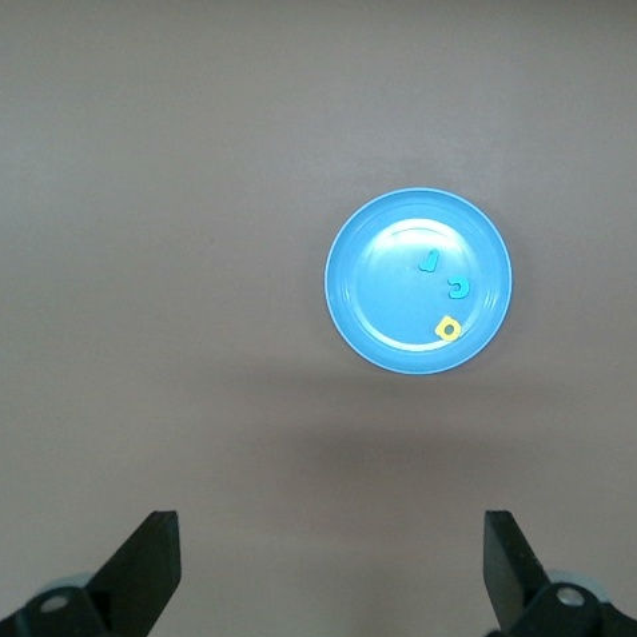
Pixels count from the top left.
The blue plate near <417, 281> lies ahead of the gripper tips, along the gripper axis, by 41.0 centimetres.
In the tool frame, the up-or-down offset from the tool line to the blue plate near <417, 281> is 7.6 centimetres up.
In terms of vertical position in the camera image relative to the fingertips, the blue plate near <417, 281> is further up.
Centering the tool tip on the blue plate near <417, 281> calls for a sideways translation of 6.6 centimetres right.
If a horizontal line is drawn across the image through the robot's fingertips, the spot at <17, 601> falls below it.
